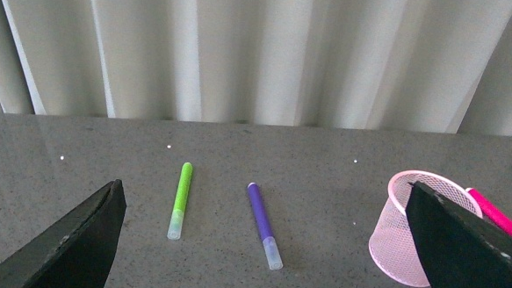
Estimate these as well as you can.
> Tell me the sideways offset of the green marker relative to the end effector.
7.5 centimeters to the left.
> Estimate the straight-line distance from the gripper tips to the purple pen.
About 35.6 centimeters.
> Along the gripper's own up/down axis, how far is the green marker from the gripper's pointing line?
25.7 centimeters down.
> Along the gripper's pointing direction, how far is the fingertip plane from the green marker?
About 27.7 centimeters.
